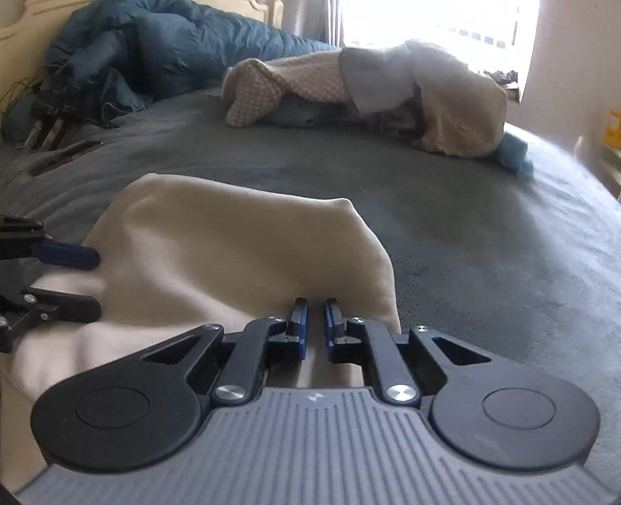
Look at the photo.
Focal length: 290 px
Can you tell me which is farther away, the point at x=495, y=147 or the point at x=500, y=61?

The point at x=500, y=61.

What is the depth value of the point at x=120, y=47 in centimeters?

55.3 cm.

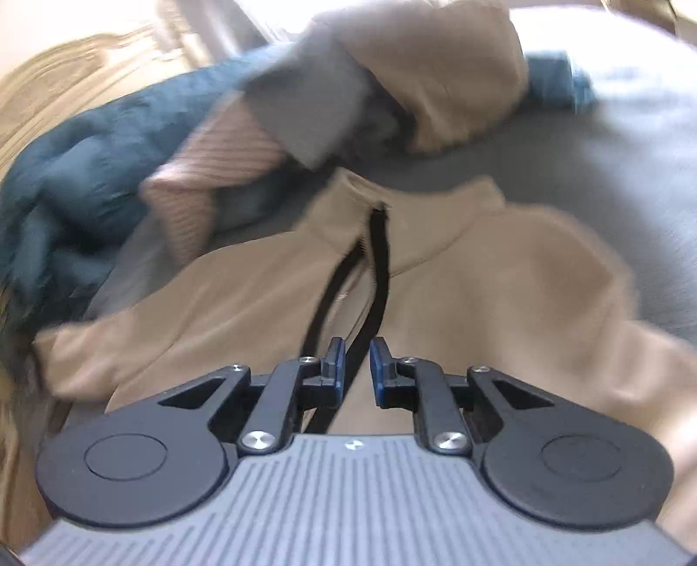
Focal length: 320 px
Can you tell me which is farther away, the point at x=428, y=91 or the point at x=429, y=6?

The point at x=428, y=91.

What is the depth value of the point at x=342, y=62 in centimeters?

31.8 cm.

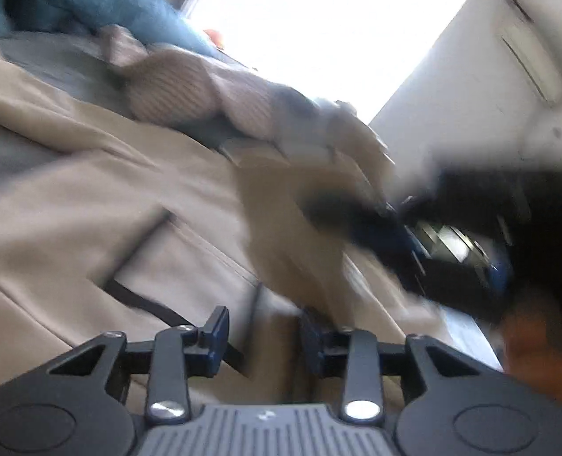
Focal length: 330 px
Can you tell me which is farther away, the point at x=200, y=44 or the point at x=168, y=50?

The point at x=200, y=44.

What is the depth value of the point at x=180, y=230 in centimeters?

29.0 cm.

